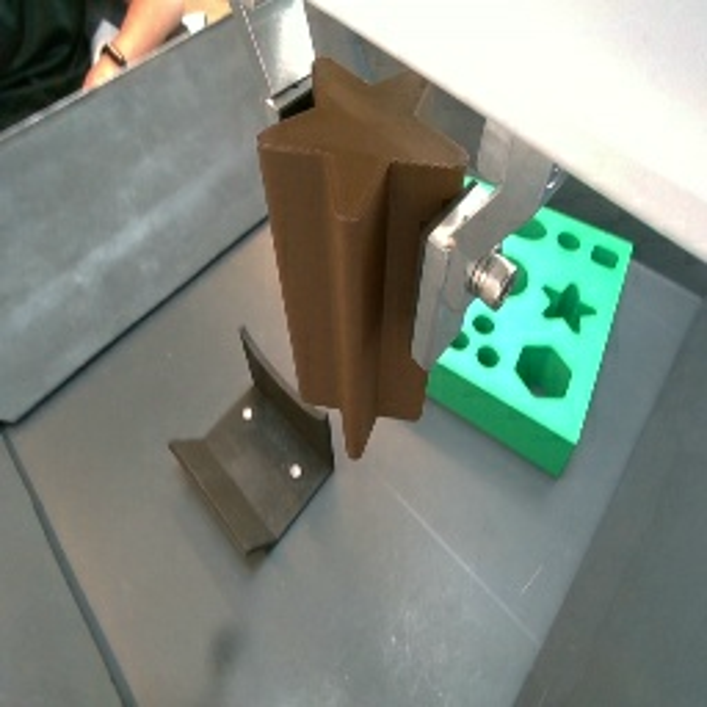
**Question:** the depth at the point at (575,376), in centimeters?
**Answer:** I'd estimate 40.4 centimeters.

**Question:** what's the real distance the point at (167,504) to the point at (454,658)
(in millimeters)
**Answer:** It comes to 283 millimeters.

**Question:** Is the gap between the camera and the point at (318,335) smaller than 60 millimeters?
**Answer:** no

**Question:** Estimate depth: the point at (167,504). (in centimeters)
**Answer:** Its depth is about 42.1 centimeters.

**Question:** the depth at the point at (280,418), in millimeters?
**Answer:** That's 452 millimeters.

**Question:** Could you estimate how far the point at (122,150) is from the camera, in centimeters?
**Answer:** Estimated at 54.2 centimeters.

